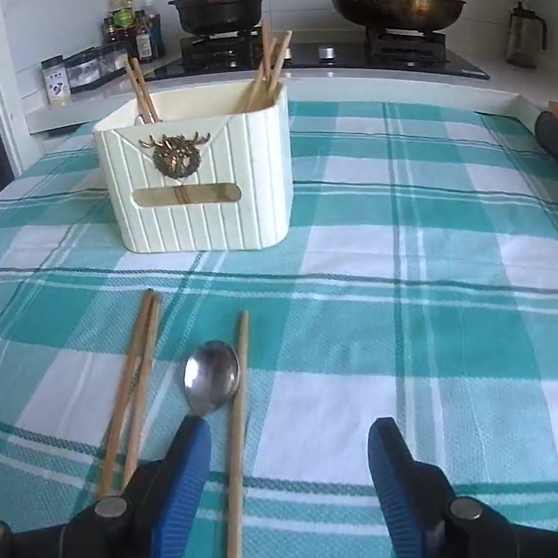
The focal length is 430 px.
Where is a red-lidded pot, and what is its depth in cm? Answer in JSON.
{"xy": [219, 7], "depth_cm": 78.4}
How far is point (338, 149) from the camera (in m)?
0.54
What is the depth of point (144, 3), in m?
1.01
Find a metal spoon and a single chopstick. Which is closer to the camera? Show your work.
Metal spoon: at (211, 378), depth ≈ 25.4 cm
Single chopstick: at (237, 485), depth ≈ 21.1 cm
Depths: 21.1 < 25.4
Closer to the camera: single chopstick
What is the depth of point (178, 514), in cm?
8.5
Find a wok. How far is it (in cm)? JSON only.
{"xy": [395, 7], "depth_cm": 69.3}
